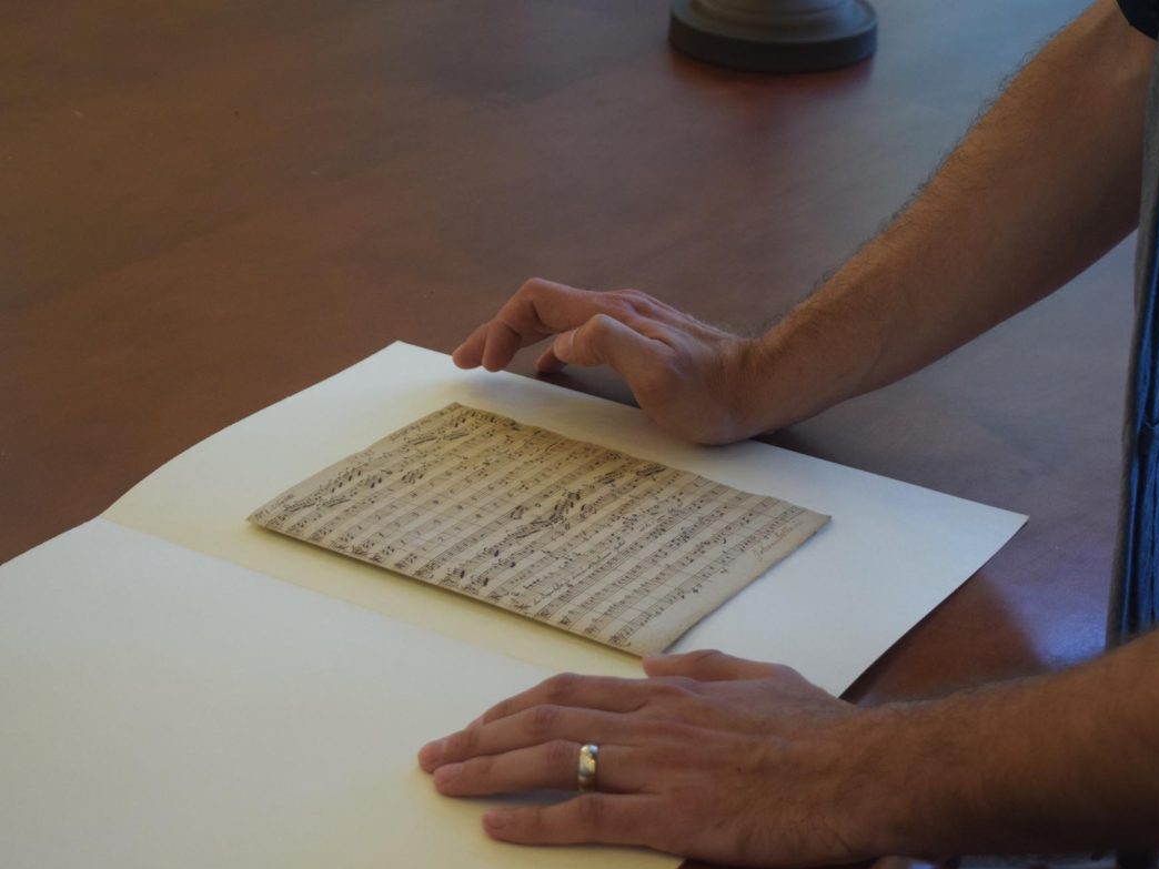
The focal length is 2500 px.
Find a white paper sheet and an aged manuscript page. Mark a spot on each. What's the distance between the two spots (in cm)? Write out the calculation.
White paper sheet: pixel (758, 623), depth ~ 110.6 cm
Aged manuscript page: pixel (542, 527), depth ~ 116.7 cm
Difference in the image plane ~ 10.6 cm
Depth difference = 116.7 - 110.6 = 6.1 cm
Distance = sqrt(difference in the image plane**2 + depth difference**2) = sqrt(10.6**2 + 6.1**2) = 12.2 cm
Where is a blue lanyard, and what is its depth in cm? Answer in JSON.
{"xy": [1155, 342], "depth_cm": 112.4}
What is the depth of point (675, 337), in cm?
129.2
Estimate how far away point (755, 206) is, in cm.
153.2
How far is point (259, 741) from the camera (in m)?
1.02
